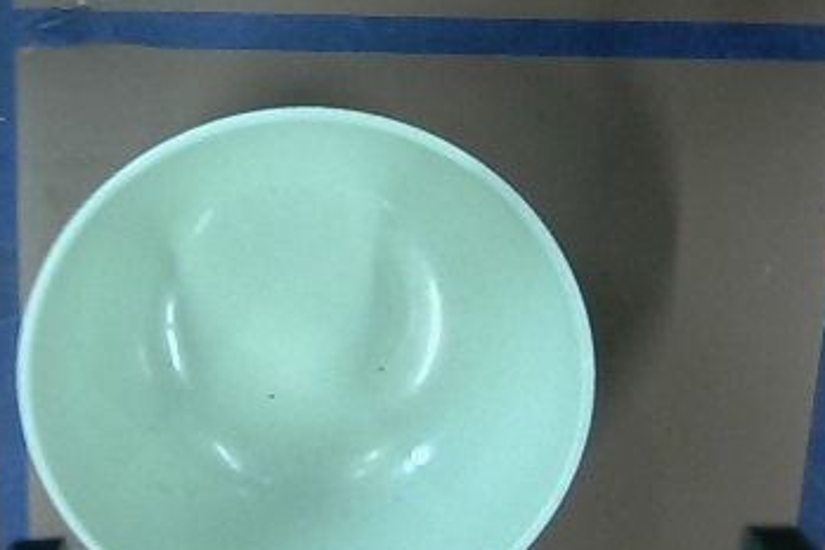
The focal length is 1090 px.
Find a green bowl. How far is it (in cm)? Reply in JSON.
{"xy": [308, 371], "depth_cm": 31.0}
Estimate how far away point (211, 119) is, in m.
0.301
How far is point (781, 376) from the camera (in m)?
0.313
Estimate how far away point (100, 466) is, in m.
0.278
